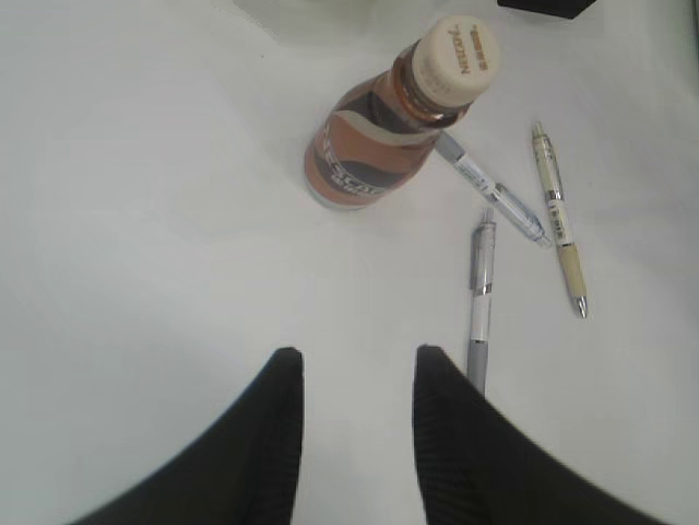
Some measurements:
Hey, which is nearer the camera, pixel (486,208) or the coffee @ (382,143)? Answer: The coffee @ (382,143)
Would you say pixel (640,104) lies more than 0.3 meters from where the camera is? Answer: Yes
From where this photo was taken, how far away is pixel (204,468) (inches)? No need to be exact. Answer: 3 inches
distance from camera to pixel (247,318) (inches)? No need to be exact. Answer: 13 inches
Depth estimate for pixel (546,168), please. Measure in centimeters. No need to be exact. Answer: 41 centimeters
